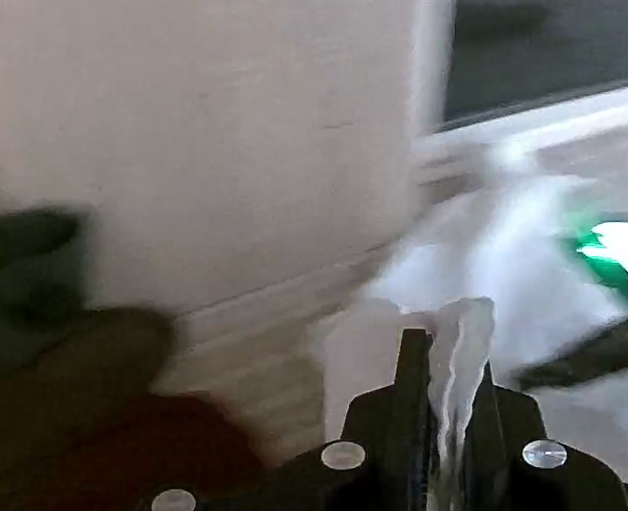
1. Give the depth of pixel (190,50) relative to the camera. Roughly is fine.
39 cm
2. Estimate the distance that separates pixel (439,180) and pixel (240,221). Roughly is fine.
23 cm
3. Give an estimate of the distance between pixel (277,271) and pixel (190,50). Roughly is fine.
24 cm
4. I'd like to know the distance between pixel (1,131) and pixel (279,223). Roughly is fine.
27 cm
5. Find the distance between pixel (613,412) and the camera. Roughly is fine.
40 cm
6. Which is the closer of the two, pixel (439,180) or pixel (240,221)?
pixel (240,221)
